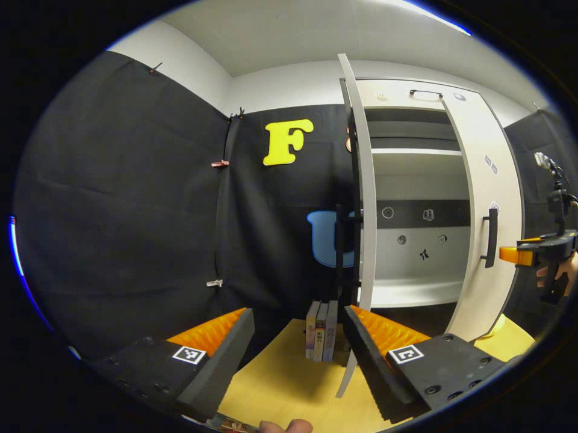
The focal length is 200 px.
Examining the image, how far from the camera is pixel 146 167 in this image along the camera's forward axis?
1.907 feet

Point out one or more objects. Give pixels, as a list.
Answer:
- wooden table (287, 385)

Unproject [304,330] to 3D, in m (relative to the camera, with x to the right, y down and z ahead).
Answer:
(0.075, 0.691, 0.860)

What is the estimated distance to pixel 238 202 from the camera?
3.504ft

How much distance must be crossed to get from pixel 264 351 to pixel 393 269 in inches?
28.13

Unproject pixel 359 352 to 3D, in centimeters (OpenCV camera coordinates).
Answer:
(4.2, 9.4, 8.4)

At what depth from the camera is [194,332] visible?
9.0cm

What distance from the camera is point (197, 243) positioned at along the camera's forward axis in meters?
0.868

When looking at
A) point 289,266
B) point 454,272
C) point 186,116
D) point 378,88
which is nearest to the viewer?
point 378,88

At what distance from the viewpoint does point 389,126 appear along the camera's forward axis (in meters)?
0.567

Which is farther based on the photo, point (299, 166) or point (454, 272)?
point (299, 166)

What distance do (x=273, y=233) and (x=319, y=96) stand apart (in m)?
1.087

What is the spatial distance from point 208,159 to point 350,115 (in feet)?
2.559

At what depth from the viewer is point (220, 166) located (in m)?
1.040

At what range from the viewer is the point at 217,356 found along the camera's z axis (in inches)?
2.70

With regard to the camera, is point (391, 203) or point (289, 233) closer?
point (391, 203)

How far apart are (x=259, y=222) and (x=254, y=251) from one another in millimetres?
192

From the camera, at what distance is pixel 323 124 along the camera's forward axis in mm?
1034
